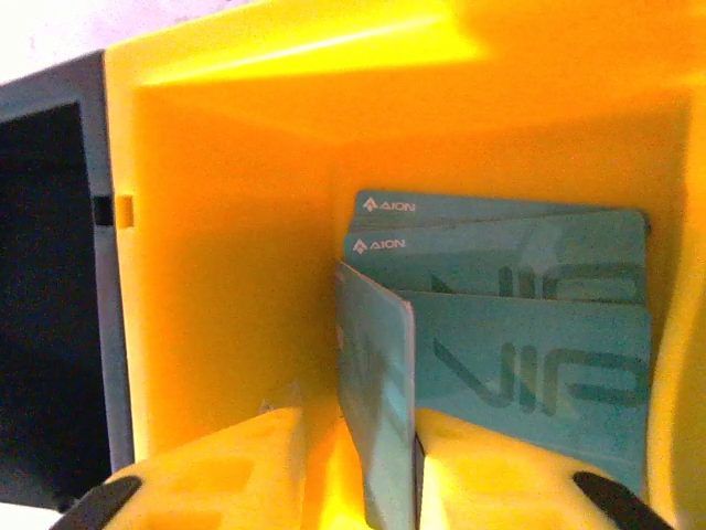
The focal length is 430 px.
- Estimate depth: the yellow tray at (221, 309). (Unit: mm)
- Approximately 110 mm.
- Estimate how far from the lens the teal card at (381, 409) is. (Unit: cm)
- Depth: 9.8 cm.
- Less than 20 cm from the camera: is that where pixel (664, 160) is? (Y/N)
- Y
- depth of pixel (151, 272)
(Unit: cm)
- Depth: 9.4 cm.
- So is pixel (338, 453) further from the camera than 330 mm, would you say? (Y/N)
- N
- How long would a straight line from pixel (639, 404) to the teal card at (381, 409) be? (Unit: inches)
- They're about 2.6 in apart.
